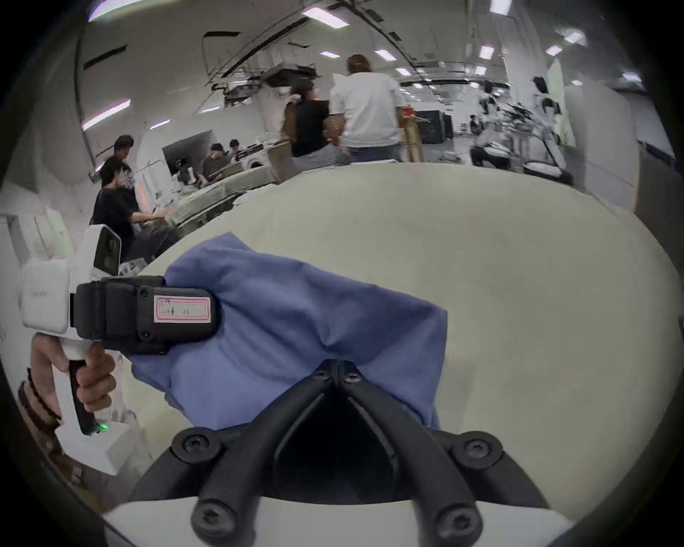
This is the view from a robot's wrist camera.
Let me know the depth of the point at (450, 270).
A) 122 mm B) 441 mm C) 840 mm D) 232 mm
D) 232 mm
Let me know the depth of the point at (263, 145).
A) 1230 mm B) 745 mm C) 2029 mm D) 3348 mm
C) 2029 mm
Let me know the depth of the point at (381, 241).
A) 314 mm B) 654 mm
A) 314 mm
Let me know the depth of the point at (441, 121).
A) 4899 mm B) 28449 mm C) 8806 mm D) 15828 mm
A) 4899 mm
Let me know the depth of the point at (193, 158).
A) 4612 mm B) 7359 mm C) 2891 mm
A) 4612 mm
